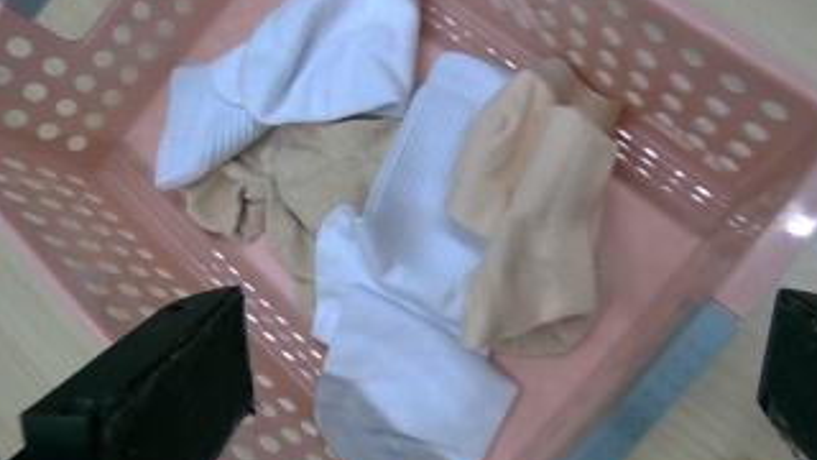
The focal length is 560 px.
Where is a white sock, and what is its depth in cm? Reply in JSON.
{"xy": [414, 399], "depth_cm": 23.9}
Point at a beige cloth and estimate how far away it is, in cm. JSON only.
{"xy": [539, 152], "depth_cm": 21.3}
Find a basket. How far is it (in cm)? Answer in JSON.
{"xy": [39, 113], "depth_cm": 26.0}
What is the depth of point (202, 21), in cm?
29.2
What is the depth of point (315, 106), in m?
0.252
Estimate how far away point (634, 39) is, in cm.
19.0
